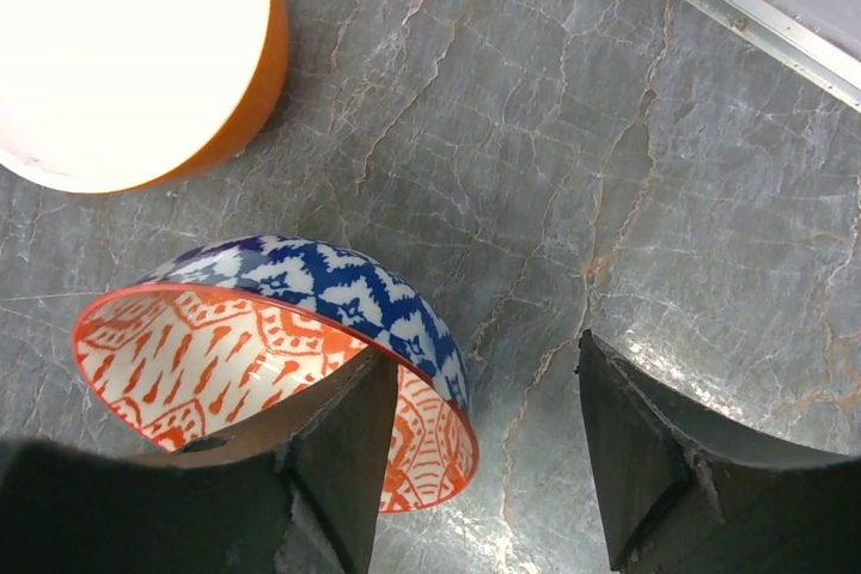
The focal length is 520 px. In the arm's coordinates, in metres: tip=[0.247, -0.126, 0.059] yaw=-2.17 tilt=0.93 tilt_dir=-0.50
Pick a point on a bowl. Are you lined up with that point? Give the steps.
Bowl: at (206, 341)
Going straight down, the gripper lands at: (507, 336)
Offset right in the picture: about -0.098 m
Offset up in the picture: about 0.000 m
Picture right, in the arm's axes = (cos(yaw), sin(yaw)) = (cos(-2.17), sin(-2.17)) = (-0.564, -0.826)
Picture up, in the arm's axes = (-sin(yaw), cos(yaw)) = (0.826, -0.564)
Move = offset right * picture right + offset up * picture up = -0.098 * (-0.564, -0.826) + 0.000 * (0.826, -0.564) = (0.055, 0.081) m
New position = tip + move = (0.247, -0.126) + (0.055, 0.081) = (0.302, -0.045) m
Length of the move = sqrt(0.055^2 + 0.081^2) = 0.098 m
Lined up (within 0.02 m)? 0.098 >= 0.02, so no
